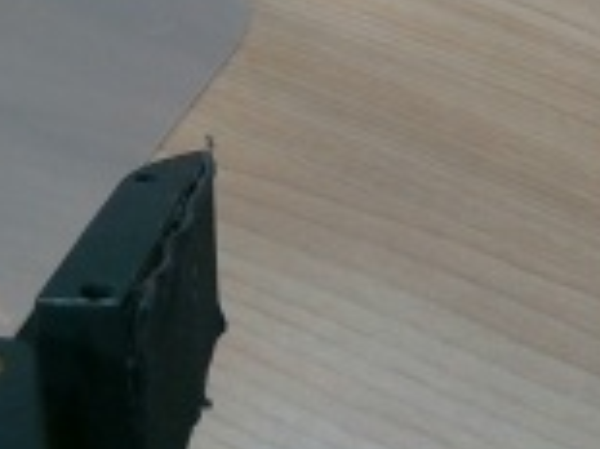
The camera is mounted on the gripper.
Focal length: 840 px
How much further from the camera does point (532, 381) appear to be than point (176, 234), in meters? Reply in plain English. The offset in depth of point (532, 381) relative to point (176, 234) is 0.107 m.
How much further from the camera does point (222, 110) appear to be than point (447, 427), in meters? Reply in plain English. The offset in depth of point (222, 110) relative to point (447, 427) is 0.053 m.
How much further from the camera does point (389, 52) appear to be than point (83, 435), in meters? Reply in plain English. The offset in depth of point (389, 52) relative to point (83, 435) is 0.173 m.
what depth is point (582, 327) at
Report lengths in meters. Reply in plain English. The estimated depth of point (582, 327) from the camera is 0.198 m.
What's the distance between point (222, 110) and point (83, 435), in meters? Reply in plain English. The straight-line distance between point (222, 110) and point (83, 435) is 0.175 m.
